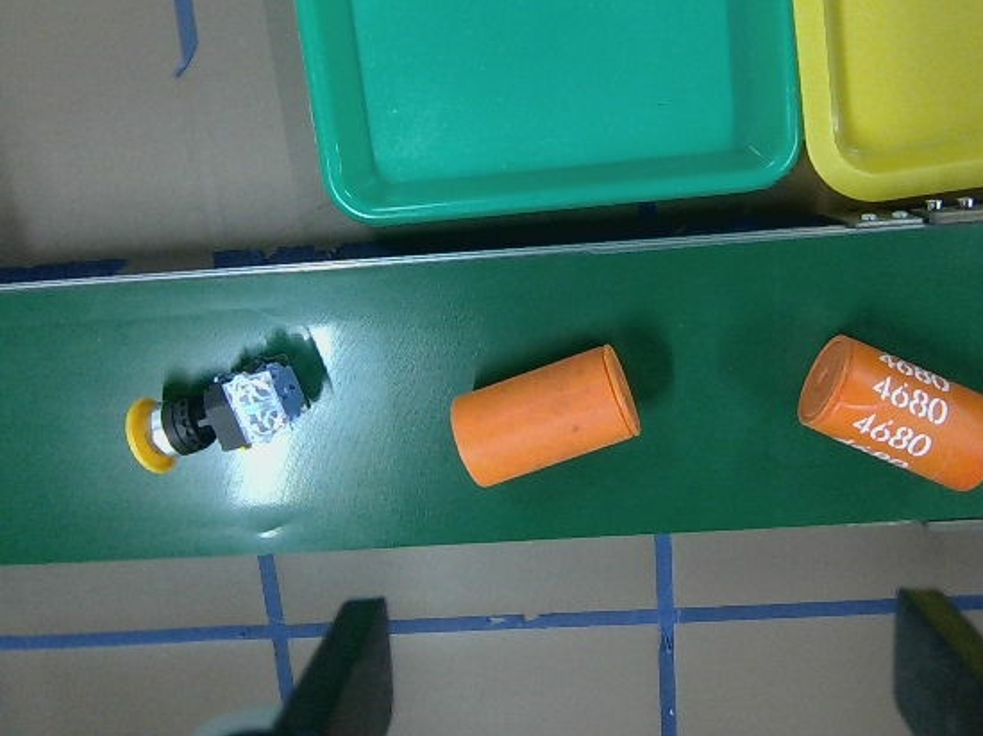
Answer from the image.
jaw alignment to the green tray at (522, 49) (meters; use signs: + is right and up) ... -0.04, 0.17
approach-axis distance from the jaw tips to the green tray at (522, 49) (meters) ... 0.30
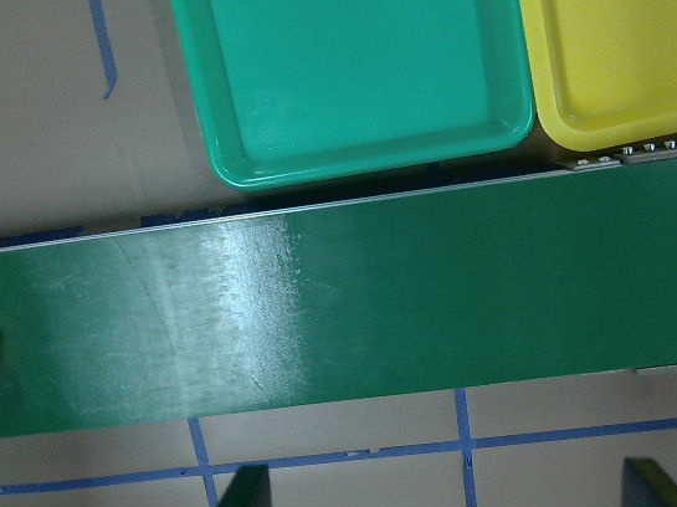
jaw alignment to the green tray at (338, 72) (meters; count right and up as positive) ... -0.06, 0.17
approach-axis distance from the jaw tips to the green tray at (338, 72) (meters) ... 0.31
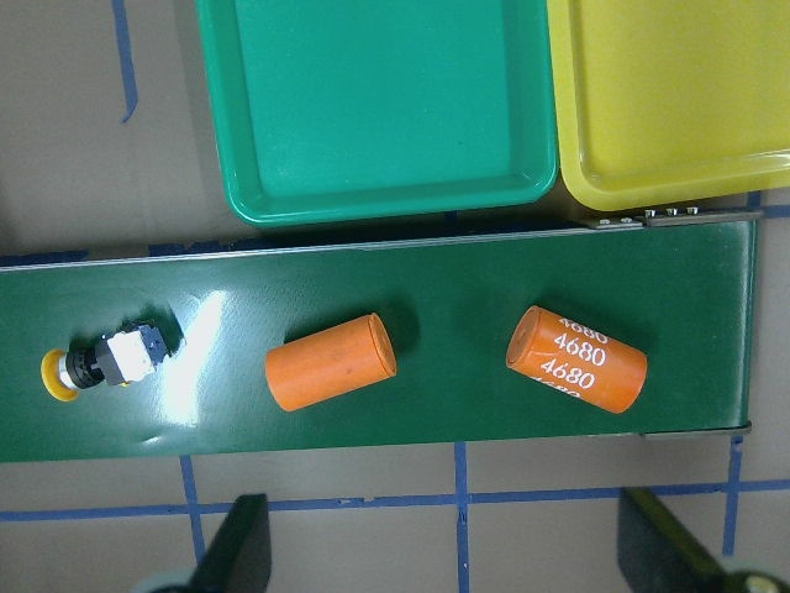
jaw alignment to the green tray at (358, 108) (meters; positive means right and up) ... -0.04, 0.17
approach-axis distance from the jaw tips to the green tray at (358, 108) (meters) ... 0.30
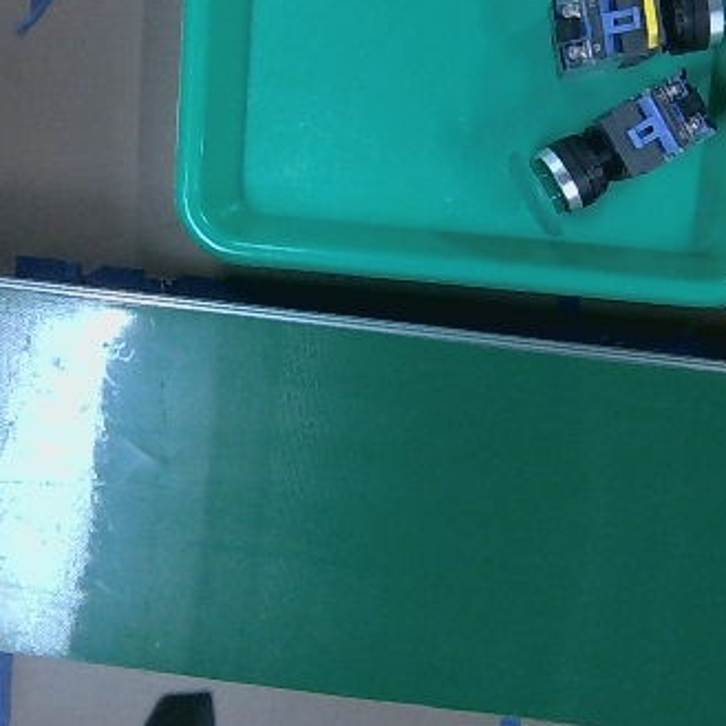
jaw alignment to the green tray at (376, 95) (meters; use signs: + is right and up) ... -0.04, 0.13
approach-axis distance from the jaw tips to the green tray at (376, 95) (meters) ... 0.30
